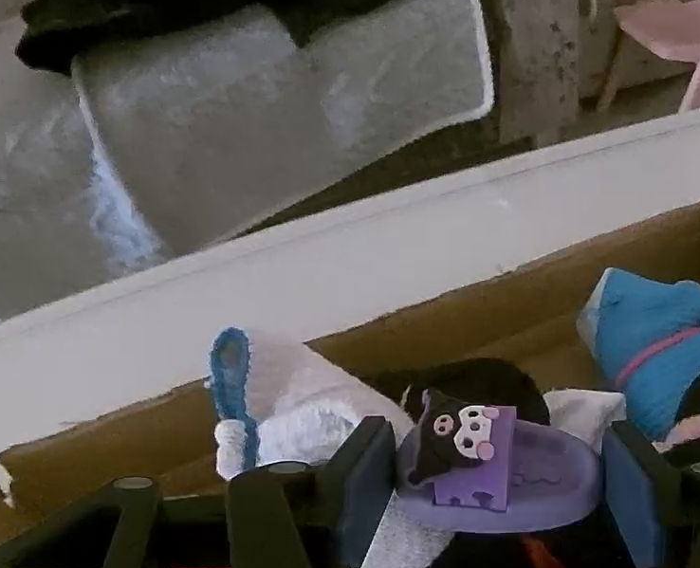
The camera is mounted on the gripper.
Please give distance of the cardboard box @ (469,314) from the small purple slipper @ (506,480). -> ~12.6 cm
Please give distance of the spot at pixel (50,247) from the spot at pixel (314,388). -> ~90.3 cm
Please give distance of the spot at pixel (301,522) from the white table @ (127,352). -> ~26.4 cm
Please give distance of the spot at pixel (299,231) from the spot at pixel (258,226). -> ~68.2 cm
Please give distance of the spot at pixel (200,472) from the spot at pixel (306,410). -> ~9.3 cm
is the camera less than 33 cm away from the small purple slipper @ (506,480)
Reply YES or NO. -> YES
